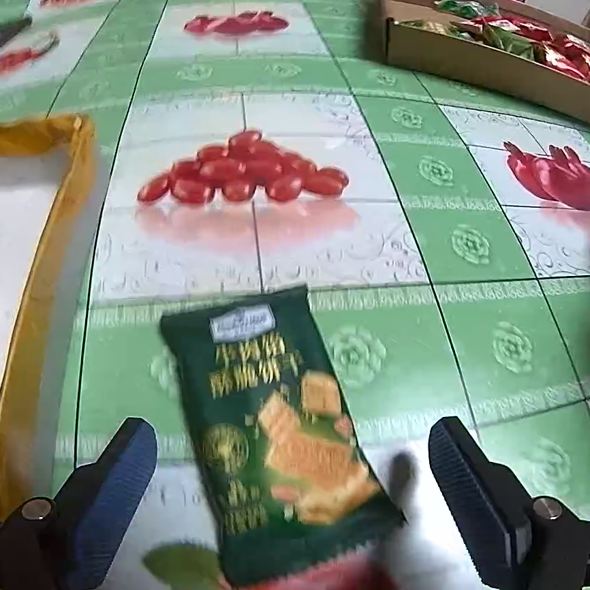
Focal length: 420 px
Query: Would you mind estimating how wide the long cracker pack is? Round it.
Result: Approx. 5 cm.
